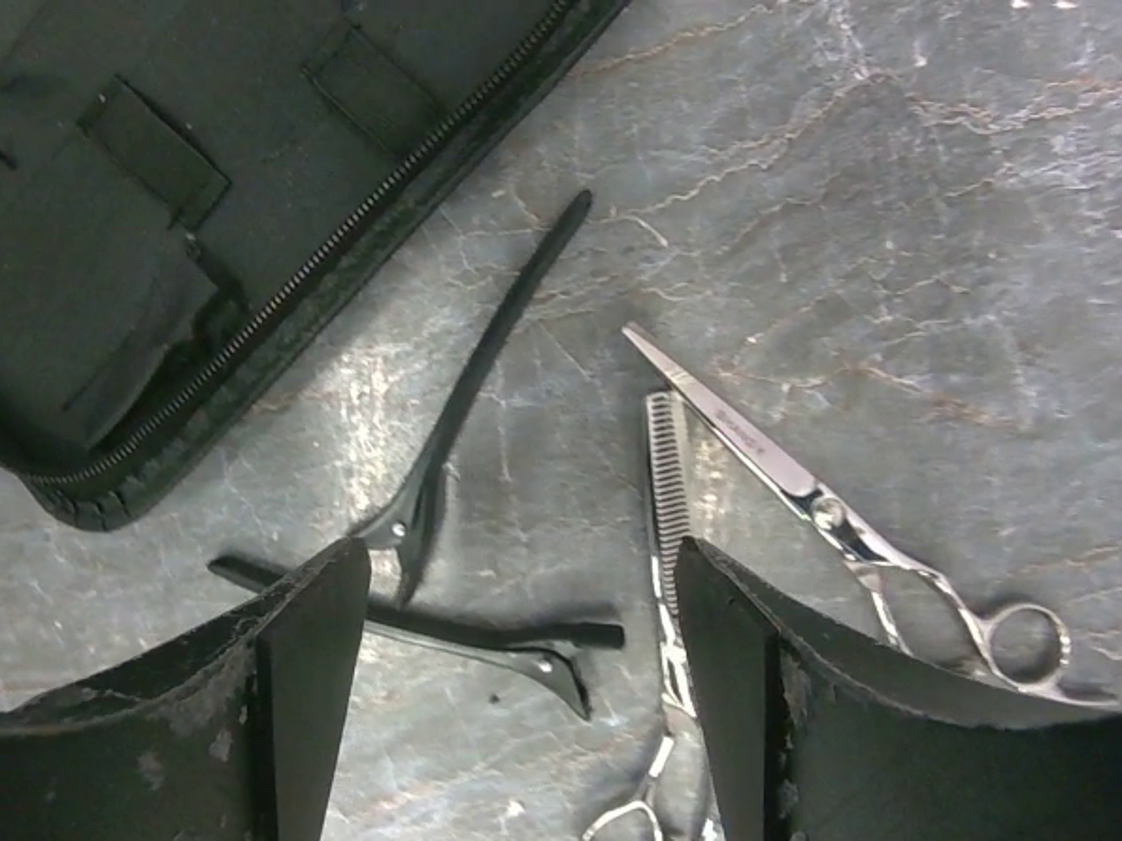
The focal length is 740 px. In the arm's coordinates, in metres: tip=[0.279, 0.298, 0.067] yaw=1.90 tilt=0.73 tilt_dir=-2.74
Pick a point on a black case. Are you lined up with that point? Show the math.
Black case: at (155, 168)
Where the gripper would land if lowered straight down: (538, 504)
Offset right in the picture ≈ -0.094 m
Offset up in the picture ≈ 0.088 m
Picture right, in the arm's axes = (cos(yaw), sin(yaw)) = (cos(1.90), sin(1.90)) = (-0.323, 0.946)
Picture up, in the arm's axes = (-sin(yaw), cos(yaw)) = (-0.946, -0.323)
Move = offset right × picture right + offset up × picture up = -0.094 × (-0.323, 0.946) + 0.088 × (-0.946, -0.323) = (-0.053, -0.117) m
New position = tip + move = (0.279, 0.298) + (-0.053, -0.117) = (0.226, 0.181) m
Distance to move = √((-0.053)² + (-0.117)²) = 0.128 m
Lined up (within 0.02 m)? 0.128 ≥ 0.02, so no
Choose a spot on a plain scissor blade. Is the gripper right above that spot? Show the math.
Plain scissor blade: at (764, 457)
Where the gripper would land if lowered straight down: (538, 504)
Offset right in the picture ≈ 0.060 m
Offset up in the picture ≈ 0.013 m
Picture right, in the arm's axes = (cos(yaw), sin(yaw)) = (cos(1.90), sin(1.90)) = (-0.323, 0.946)
Picture up, in the arm's axes = (-sin(yaw), cos(yaw)) = (-0.946, -0.323)
Move = offset right × picture right + offset up × picture up = 0.060 × (-0.323, 0.946) + 0.013 × (-0.946, -0.323) = (-0.032, 0.053) m
New position = tip + move = (0.279, 0.298) + (-0.032, 0.053) = (0.247, 0.351) m
Distance to move = √((-0.032)² + 0.053²) = 0.062 m
Lined up (within 0.02 m)? 0.062 ≥ 0.02, so no
